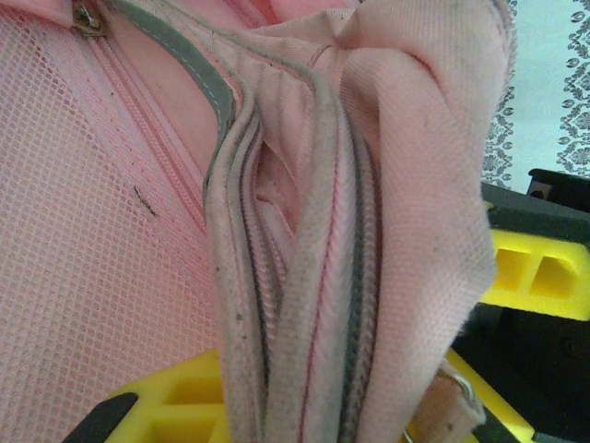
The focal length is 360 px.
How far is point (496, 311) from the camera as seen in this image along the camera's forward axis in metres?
0.142

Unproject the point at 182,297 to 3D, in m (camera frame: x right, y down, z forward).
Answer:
(-0.038, 0.026, 0.129)

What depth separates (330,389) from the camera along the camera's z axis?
58mm

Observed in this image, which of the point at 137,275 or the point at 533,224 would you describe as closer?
the point at 533,224

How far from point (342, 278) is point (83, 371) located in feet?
0.317

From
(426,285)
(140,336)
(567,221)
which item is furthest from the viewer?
(140,336)

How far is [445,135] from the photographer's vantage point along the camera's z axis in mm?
68

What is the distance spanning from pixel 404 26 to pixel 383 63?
0.035ft

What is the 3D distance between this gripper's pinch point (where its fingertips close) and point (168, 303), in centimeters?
5.5

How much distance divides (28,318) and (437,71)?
5.20 inches

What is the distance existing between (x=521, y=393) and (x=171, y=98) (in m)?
0.161

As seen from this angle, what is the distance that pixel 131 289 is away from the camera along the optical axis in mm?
126

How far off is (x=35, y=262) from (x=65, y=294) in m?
0.014

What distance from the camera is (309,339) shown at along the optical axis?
0.198 feet

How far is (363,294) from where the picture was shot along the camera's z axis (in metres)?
0.067

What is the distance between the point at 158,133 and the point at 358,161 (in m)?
0.094

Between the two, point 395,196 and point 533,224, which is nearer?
point 395,196

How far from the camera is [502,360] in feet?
0.444

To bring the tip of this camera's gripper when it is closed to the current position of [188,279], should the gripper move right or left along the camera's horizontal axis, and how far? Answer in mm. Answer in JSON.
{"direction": "left", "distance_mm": 37}

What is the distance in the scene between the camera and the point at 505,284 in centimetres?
9.2

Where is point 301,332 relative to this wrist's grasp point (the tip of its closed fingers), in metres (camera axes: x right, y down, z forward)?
(0.001, -0.016, -0.033)

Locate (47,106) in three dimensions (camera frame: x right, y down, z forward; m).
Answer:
(-0.091, -0.044, 0.135)

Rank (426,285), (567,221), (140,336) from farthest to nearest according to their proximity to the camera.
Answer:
(140,336) → (567,221) → (426,285)

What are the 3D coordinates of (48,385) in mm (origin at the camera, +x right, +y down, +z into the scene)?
(-73, 49, 109)

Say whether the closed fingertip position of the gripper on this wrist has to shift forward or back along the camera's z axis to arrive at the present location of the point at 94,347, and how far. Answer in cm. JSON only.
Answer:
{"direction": "forward", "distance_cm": 2.3}

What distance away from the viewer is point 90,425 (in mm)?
56

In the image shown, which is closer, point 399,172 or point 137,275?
point 399,172
